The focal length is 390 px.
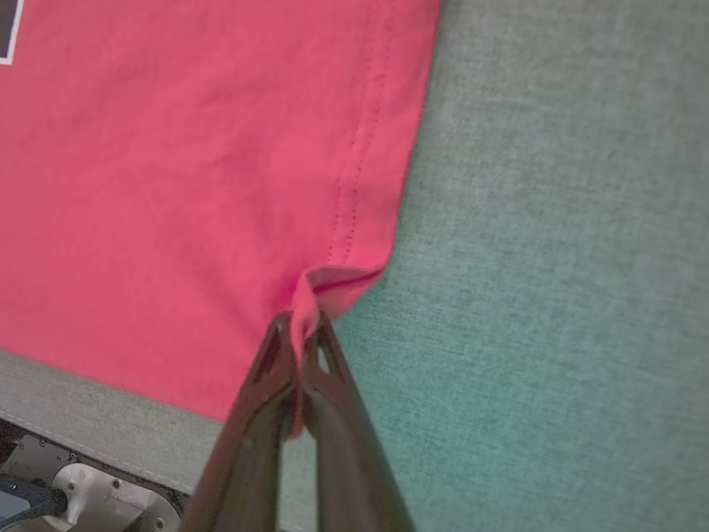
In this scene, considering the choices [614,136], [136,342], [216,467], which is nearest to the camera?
[216,467]

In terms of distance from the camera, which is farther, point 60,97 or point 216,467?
point 60,97

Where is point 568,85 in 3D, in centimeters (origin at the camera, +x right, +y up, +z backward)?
(5.7, 4.8, -11.7)

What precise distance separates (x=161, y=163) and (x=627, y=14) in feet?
0.461

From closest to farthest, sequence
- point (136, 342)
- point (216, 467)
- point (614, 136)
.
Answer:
point (216, 467)
point (614, 136)
point (136, 342)

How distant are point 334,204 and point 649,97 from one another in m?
0.087

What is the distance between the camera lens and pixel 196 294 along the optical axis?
0.424 ft

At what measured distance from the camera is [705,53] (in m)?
0.114

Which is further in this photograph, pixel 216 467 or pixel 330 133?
pixel 330 133

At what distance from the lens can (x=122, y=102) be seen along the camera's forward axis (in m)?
0.128

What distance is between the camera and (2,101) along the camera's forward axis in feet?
0.444

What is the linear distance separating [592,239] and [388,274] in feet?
0.182

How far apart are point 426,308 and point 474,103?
0.060 m

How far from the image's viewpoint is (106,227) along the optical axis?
134 mm

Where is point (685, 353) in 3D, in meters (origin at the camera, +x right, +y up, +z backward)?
(0.089, -0.024, -0.116)

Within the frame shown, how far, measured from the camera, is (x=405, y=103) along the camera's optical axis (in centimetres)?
11.4

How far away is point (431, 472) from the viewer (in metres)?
0.130

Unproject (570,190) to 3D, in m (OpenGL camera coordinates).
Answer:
(0.058, 0.020, -0.118)

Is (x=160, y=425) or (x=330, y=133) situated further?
(x=160, y=425)

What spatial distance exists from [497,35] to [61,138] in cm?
14.9

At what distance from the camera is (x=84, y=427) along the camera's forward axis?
155mm

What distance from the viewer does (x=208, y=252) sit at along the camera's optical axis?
0.419 ft
